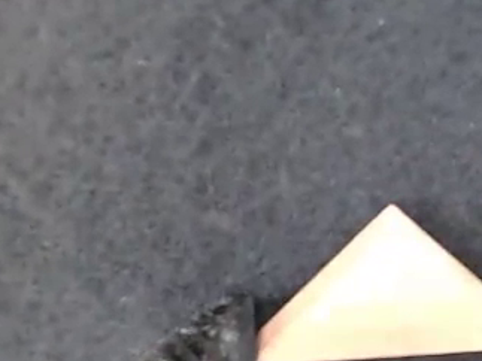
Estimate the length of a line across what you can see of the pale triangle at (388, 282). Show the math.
Real span ≈ 2.4 cm
Edge pixels: (384, 209), (394, 357)
Span in pixels = sqrt((394 - 384)^2 + (357 - 209)^2) = 148 px
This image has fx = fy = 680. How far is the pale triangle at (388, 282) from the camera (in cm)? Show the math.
Depth = focal length * real span / span in pixels = 680 * 2.4 / 148 = 11.0 cm
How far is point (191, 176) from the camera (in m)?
0.106
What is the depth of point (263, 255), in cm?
11.2
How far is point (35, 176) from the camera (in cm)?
10.4
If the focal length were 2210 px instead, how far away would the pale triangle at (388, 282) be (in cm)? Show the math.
Depth = focal length * real span / span in pixels = 2210 * 2.4 / 148 = 35.8 cm
